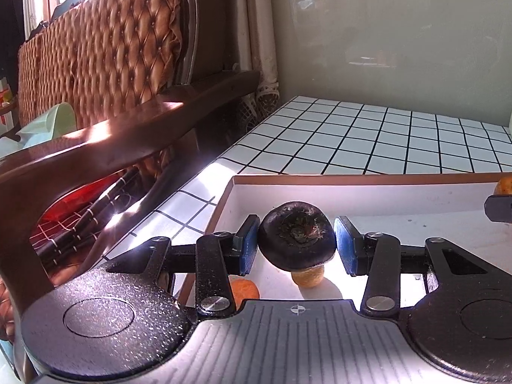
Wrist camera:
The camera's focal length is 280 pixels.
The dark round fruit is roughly 4 cm across.
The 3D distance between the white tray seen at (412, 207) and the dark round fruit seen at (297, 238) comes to 16 cm.
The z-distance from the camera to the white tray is 25 cm.
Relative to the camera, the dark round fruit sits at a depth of 13 cm.
